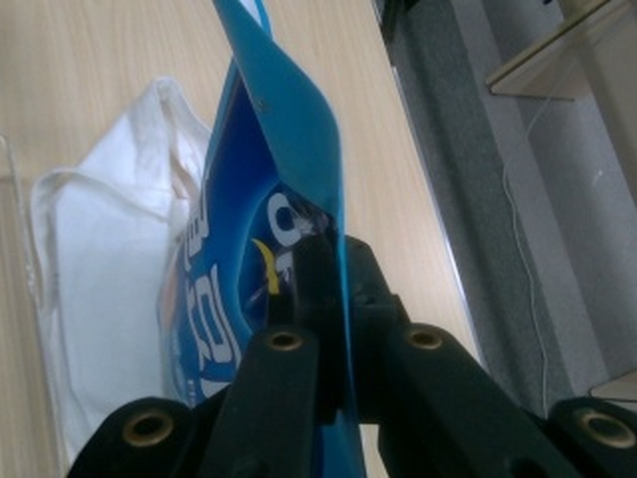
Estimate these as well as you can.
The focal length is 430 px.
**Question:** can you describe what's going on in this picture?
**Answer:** a black robotic gripper is holding the edge of a blue package with white lettering over a wooden table, with some white fabric lying beside it.

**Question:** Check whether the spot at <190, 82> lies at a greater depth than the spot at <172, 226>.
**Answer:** Yes

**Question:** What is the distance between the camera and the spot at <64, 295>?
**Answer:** Approximately 0.287 meters

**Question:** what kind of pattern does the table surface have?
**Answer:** light wood grain

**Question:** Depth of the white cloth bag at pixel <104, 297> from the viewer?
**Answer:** Approximately 0.291 meters

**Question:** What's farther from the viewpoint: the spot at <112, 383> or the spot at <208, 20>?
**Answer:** The spot at <208, 20>

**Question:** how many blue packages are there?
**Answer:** just one

